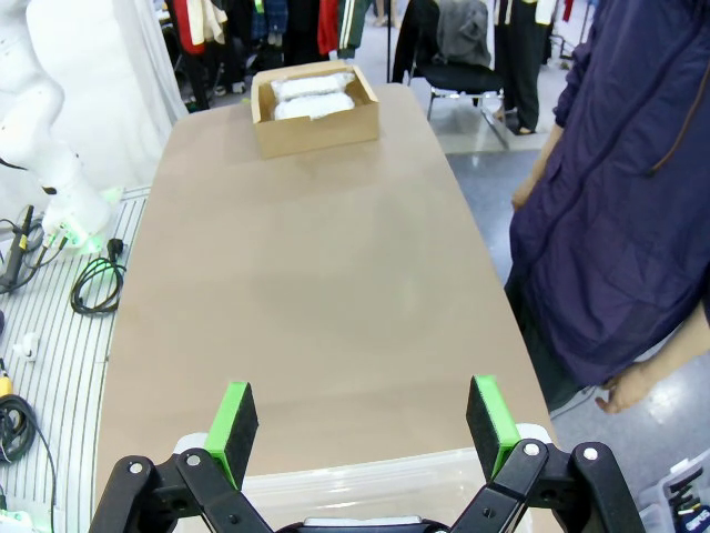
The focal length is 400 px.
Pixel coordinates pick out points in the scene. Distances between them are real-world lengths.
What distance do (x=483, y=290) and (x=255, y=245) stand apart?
0.359 m

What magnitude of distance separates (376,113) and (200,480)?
75.5 cm

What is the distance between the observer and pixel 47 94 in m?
0.612

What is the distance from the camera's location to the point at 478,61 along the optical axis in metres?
2.098

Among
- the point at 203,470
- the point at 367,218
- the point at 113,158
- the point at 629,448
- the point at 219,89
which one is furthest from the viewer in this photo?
the point at 219,89

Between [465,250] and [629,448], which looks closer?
[465,250]

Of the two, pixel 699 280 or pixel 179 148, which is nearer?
pixel 699 280

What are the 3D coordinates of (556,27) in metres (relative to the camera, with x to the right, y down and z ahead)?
(2.063, -2.536, 3.241)

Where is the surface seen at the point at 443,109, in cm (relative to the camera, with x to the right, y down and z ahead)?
(58.2, -109.5, 249.9)

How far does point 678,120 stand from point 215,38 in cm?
187.7

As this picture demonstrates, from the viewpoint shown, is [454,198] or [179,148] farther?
[179,148]

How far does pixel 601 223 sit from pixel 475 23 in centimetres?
196.3

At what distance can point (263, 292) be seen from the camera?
58.1cm

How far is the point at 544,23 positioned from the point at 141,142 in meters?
2.241

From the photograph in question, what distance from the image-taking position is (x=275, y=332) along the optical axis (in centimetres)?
54.0

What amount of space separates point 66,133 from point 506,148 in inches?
96.85

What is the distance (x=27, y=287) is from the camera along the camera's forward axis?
79.1 cm

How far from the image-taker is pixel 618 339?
52.5 cm

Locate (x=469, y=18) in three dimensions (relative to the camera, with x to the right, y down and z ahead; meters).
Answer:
(0.645, -1.445, 1.904)

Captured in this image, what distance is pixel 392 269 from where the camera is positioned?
594 mm

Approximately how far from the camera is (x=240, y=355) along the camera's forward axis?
0.520m

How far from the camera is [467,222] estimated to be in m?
0.644

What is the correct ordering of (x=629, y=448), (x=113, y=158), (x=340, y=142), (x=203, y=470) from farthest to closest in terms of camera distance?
(x=113, y=158) → (x=629, y=448) → (x=340, y=142) → (x=203, y=470)
